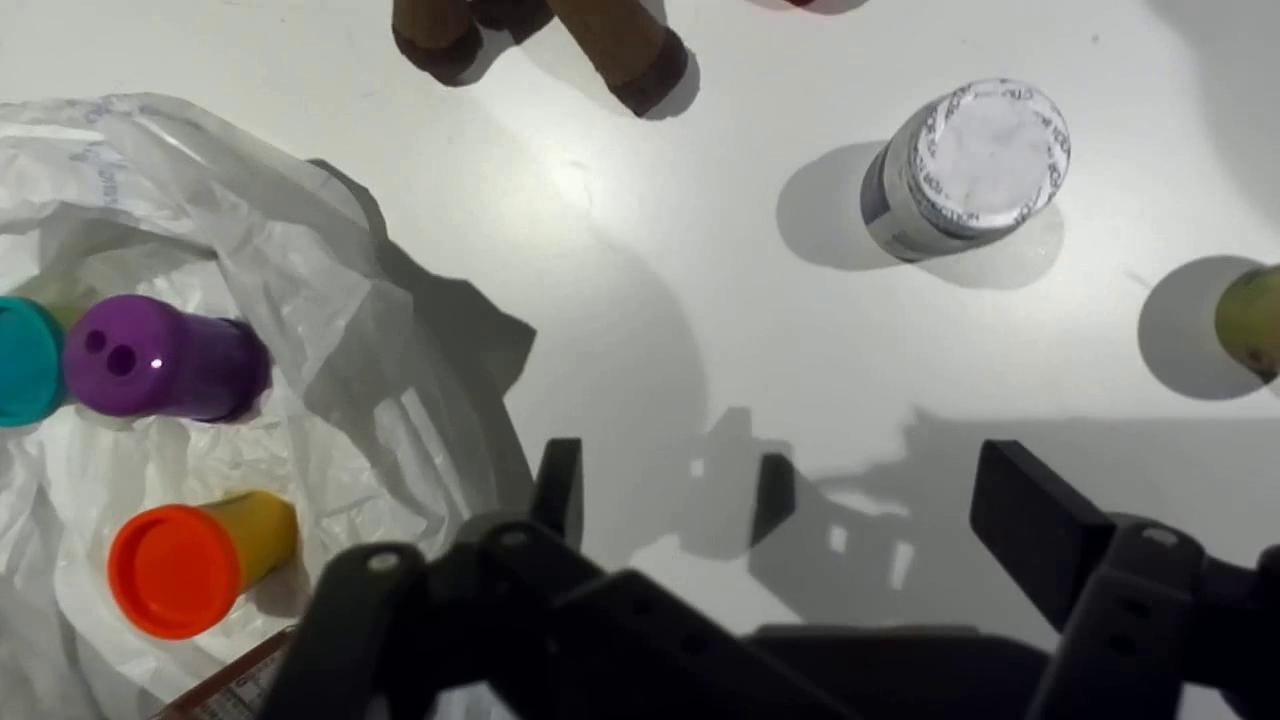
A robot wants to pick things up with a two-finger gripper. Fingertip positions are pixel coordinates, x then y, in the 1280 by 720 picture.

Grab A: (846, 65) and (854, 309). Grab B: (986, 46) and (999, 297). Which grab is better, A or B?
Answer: B

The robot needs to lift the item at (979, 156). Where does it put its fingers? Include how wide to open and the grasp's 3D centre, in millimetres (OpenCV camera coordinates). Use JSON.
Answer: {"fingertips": [[900, 88], [1010, 262]], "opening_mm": 63, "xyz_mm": [96, -58, 225]}

